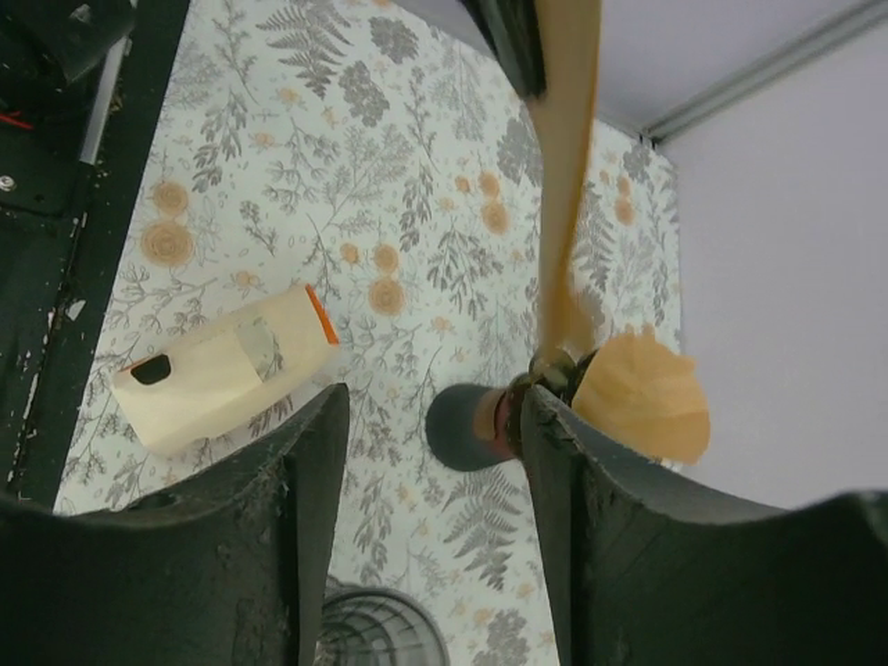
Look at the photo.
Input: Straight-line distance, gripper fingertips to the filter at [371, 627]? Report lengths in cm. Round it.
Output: 21 cm
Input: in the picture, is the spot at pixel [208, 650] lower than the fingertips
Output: yes
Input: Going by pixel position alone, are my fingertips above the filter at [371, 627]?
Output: yes
